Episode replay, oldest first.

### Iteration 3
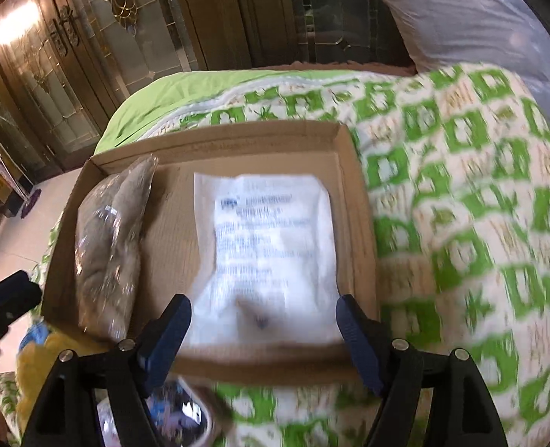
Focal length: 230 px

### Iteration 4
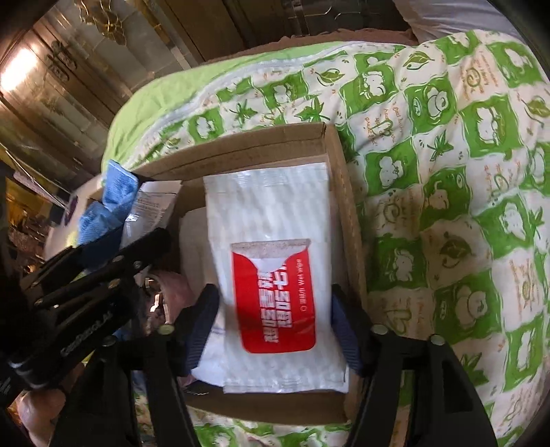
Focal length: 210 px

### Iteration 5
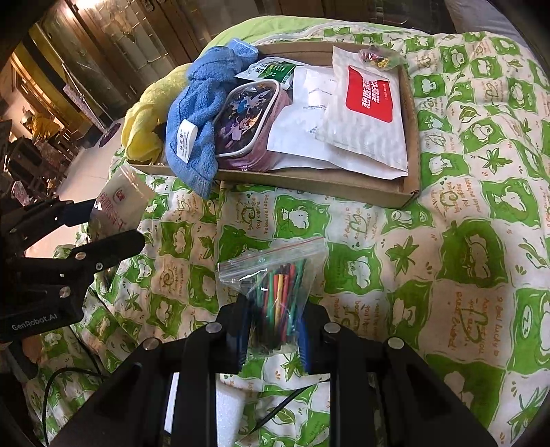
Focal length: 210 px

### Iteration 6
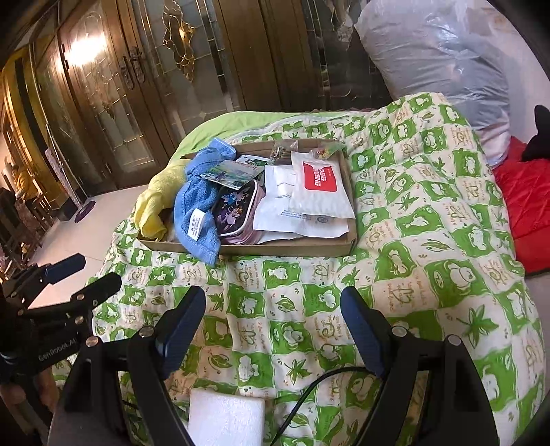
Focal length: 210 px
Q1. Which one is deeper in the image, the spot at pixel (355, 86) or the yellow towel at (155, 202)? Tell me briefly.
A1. The spot at pixel (355, 86) is farther.

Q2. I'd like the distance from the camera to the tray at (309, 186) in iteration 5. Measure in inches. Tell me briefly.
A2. About 6.2 inches.

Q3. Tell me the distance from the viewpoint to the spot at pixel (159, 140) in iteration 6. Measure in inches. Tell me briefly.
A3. Around 48.0 inches.

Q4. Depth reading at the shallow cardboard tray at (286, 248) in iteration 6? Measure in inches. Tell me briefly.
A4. The depth is 9.3 inches.

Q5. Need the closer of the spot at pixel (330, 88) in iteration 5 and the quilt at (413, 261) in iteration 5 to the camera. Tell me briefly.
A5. The quilt at (413, 261) in iteration 5 is the nearer one.

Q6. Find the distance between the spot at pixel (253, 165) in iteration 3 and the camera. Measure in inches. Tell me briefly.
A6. 8.6 inches from the camera.

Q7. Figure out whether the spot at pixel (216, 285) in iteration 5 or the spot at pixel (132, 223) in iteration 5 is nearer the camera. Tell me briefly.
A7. The spot at pixel (132, 223) in iteration 5, I think.

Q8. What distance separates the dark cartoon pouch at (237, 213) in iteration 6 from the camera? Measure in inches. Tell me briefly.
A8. Depth: 10.2 inches.

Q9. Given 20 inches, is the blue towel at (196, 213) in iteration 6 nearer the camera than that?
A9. Yes.

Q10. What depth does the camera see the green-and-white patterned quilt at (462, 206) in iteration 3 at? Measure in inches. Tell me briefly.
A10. 5.1 inches.

